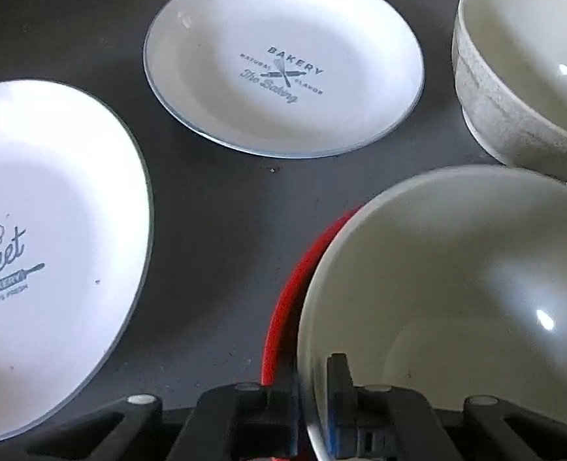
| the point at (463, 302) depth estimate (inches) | 7 |
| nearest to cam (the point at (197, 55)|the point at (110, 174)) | point at (110, 174) |
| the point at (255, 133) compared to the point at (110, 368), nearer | point at (110, 368) |
